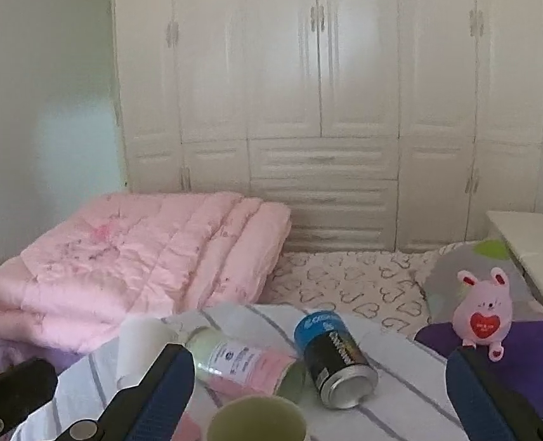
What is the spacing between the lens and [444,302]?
110.0cm

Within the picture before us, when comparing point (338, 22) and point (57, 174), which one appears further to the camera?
point (57, 174)

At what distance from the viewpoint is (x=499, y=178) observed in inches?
70.57

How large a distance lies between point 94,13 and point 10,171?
1511 millimetres

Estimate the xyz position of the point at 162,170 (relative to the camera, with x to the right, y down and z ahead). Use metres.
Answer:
(-0.639, -0.296, 2.227)

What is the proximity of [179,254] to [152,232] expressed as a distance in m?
0.22

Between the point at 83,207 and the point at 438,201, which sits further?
the point at 438,201

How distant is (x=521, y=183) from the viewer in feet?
5.79

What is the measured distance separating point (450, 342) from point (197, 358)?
492 millimetres

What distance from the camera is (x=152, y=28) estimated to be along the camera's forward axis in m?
1.94

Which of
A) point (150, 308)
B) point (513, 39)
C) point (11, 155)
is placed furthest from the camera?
point (11, 155)

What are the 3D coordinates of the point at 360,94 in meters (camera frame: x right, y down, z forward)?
(0.429, -0.633, 1.845)

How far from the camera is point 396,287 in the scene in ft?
4.47

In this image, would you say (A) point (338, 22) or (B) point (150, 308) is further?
(A) point (338, 22)

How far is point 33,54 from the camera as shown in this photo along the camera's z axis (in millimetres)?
2505

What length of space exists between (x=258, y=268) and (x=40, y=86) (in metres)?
2.60

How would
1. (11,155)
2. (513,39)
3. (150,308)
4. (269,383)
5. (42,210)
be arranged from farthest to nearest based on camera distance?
1. (42,210)
2. (11,155)
3. (513,39)
4. (150,308)
5. (269,383)

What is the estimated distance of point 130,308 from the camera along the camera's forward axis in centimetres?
94.6

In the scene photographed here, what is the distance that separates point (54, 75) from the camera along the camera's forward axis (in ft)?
8.90

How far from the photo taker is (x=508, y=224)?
1.41 meters

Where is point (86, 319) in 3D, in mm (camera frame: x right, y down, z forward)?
(-513, 258, 966)

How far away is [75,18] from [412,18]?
8.888ft

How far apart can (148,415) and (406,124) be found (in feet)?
6.44
